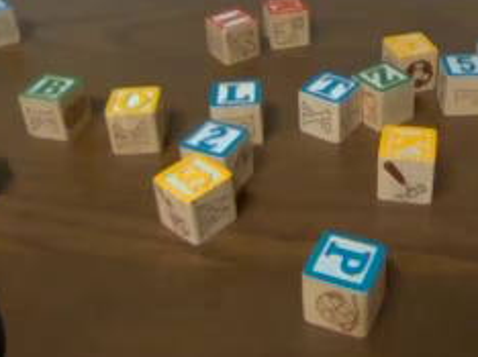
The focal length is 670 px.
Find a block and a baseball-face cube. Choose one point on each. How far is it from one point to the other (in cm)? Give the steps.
Block: pixel (346, 264), depth ≈ 28.5 cm
Baseball-face cube: pixel (193, 184), depth ≈ 33.2 cm
Difference across the image ≈ 8.0 cm
Depth difference = 33.2 − 28.5 = 4.7 cm
Total distance = √(difference across the image² + depth difference²) = √(8.0² + 4.7²) = 9.3 cm
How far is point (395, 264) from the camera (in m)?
0.327
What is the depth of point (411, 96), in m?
0.425
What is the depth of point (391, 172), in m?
0.356
